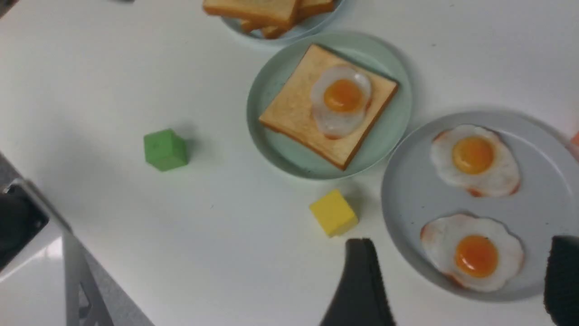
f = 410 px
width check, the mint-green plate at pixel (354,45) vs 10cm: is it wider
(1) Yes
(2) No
1
